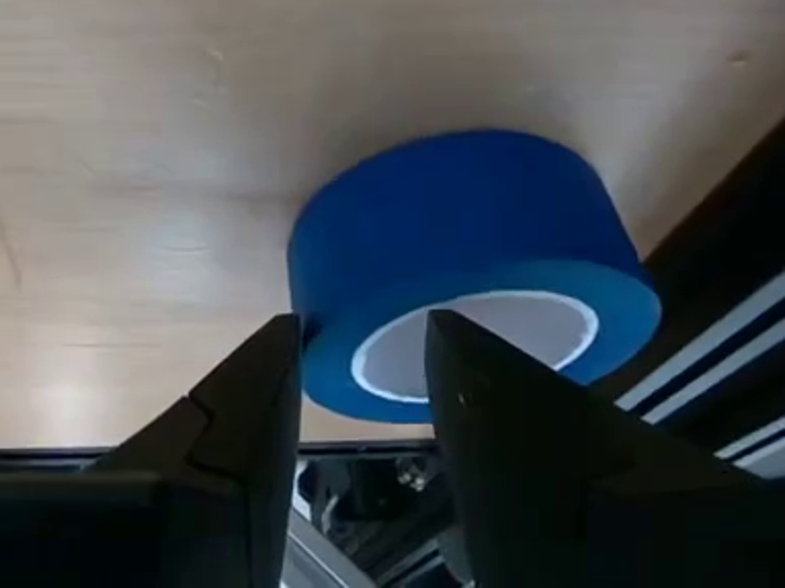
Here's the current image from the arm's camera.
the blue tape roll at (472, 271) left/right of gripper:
Right
